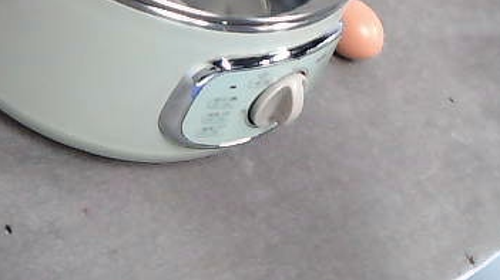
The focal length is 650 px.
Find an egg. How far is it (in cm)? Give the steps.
Pixel: (362, 40)
Endpoints: (357, 59), (367, 5)
Size in the image = √((367 - 357)² + (59 - 5)²) = 55 px
Physical size ≈ 4.5 cm
Distance = focal length × physical size / size in the image = 650 × 4.5 / 55 = 53.2 cm
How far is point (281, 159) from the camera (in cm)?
45.6
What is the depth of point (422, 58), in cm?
59.1
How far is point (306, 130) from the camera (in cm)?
48.3
